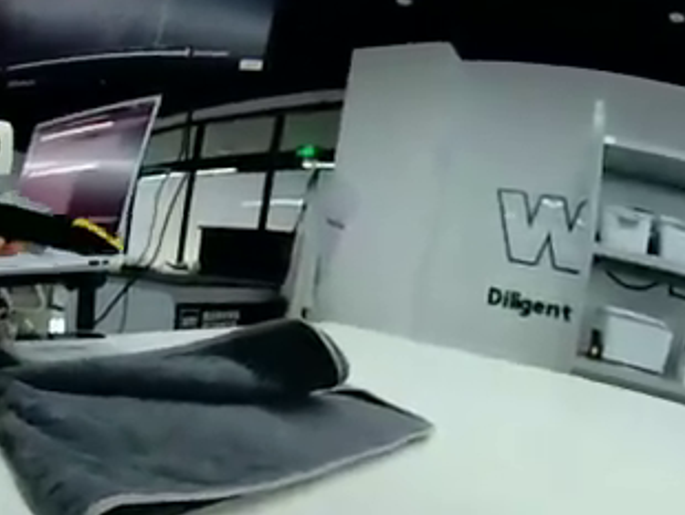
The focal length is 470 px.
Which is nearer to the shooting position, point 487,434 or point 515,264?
point 487,434

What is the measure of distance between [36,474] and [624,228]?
250.0cm

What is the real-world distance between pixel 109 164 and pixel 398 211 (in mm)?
2488

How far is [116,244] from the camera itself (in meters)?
0.38

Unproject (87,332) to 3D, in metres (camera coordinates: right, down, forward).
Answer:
(-0.404, 0.101, 0.659)

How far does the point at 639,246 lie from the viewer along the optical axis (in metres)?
2.05

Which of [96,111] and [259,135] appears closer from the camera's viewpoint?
[96,111]

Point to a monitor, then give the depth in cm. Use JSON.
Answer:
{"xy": [87, 169], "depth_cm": 65.9}

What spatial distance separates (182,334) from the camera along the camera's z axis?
32.52 inches

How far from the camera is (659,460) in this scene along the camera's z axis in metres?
0.45

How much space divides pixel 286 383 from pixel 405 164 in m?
2.75

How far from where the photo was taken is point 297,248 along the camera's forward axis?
292.2 centimetres

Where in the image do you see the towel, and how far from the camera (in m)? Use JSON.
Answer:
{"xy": [180, 418], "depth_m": 0.349}

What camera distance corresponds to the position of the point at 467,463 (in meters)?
0.38

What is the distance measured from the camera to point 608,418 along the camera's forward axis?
64.3 cm

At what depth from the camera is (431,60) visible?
10.052ft

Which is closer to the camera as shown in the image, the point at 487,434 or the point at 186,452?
the point at 186,452

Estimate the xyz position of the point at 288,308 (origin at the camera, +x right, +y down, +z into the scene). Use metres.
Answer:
(-0.342, 0.320, 2.949)

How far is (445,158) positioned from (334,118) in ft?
5.04
